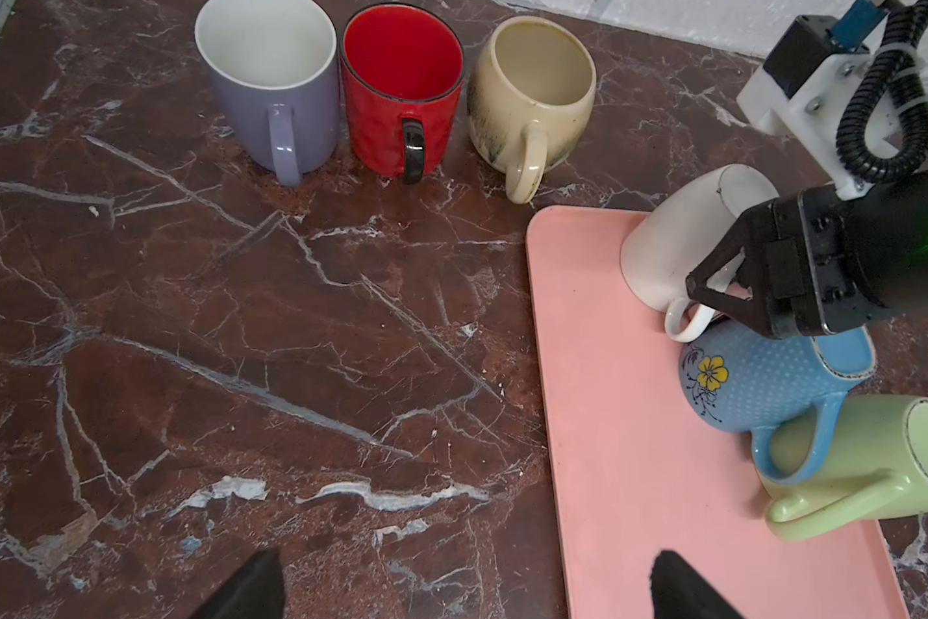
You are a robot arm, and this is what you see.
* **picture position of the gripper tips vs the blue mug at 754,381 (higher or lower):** lower
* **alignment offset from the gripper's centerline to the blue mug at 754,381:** right 19.8 cm / down 7.8 cm
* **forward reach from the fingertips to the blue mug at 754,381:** 19.2 cm
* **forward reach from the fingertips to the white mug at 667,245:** 26.6 cm
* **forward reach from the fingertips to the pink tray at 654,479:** 18.6 cm
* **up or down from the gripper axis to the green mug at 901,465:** down
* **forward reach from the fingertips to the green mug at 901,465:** 13.8 cm
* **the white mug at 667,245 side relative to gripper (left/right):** right
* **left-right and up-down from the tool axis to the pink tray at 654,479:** right 14.1 cm / down 15.6 cm
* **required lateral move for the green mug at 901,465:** right
